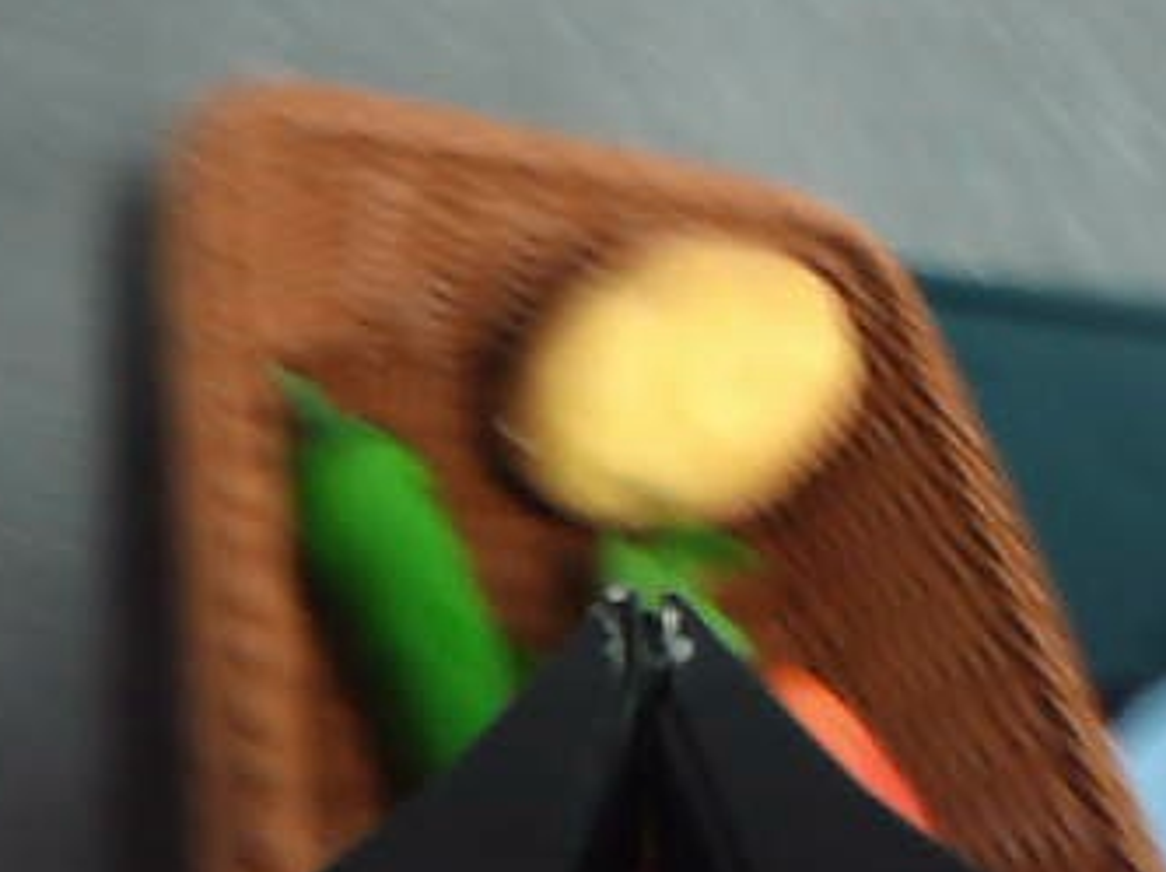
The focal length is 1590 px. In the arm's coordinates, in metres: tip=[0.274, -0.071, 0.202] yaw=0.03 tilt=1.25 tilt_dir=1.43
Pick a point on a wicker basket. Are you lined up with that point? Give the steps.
Wicker basket: at (365, 239)
Spot straight below the gripper: below the picture
Error right in the picture ~ -0.002 m
Error up in the picture ~ 0.219 m
Picture right, in the arm's axes = (cos(yaw), sin(yaw)) = (cos(0.03), sin(0.03)) = (1.000, 0.030)
Picture up, in the arm's axes = (-sin(yaw), cos(yaw)) = (-0.030, 1.000)
Move = error right * picture right + error up * picture up = -0.002 * (1.000, 0.030) + 0.219 * (-0.030, 1.000) = (-0.009, 0.219) m
New position = tip + move = (0.274, -0.071) + (-0.009, 0.219) = (0.265, 0.148) m
Distance to move = sqrt((-0.009)**2 + 0.219**2) = 0.219 m
Lined up (within 0.02 m)? 0.219 >= 0.02, so no
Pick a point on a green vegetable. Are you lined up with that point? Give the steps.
Green vegetable: at (390, 562)
Spot straight below the gripper: below the picture
Error right in the picture ~ 0.015 m
Error up in the picture ~ 0.128 m
Picture right, in the arm's axes = (cos(yaw), sin(yaw)) = (cos(0.03), sin(0.03)) = (1.000, 0.030)
Picture up, in the arm's axes = (-sin(yaw), cos(yaw)) = (-0.030, 1.000)
Move = error right * picture right + error up * picture up = 0.015 * (1.000, 0.030) + 0.128 * (-0.030, 1.000) = (0.011, 0.128) m
New position = tip + move = (0.274, -0.071) + (0.011, 0.128) = (0.285, 0.057) m
Distance to move = sqrt(0.011**2 + 0.128**2) = 0.128 m
Lined up (within 0.02 m)? 0.128 >= 0.02, so no
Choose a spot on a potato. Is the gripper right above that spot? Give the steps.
Potato: at (684, 386)
Spot straight below the gripper: below the picture
Error right in the picture ~ 0.066 m
Error up in the picture ~ 0.177 m
Picture right, in the arm's axes = (cos(yaw), sin(yaw)) = (cos(0.03), sin(0.03)) = (1.000, 0.030)
Picture up, in the arm's axes = (-sin(yaw), cos(yaw)) = (-0.030, 1.000)
Move = error right * picture right + error up * picture up = 0.066 * (1.000, 0.030) + 0.177 * (-0.030, 1.000) = (0.061, 0.179) m
New position = tip + move = (0.274, -0.071) + (0.061, 0.179) = (0.335, 0.108) m
Distance to move = sqrt(0.061**2 + 0.179**2) = 0.189 m
Lined up (within 0.02 m)? 0.189 >= 0.02, so no
